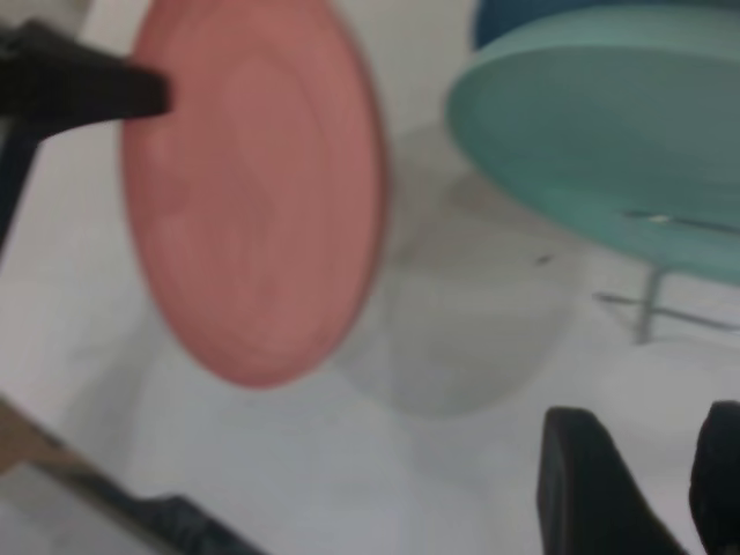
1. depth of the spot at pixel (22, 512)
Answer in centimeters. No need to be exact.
159 cm.
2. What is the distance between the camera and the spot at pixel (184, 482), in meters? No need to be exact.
0.56 m.
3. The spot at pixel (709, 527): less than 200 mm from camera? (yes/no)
Yes.
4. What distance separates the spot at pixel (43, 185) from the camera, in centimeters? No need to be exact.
84 cm.
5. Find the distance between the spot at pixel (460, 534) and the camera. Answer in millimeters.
399 mm.
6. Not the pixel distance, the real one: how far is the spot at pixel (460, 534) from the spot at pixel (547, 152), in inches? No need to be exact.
9 in.
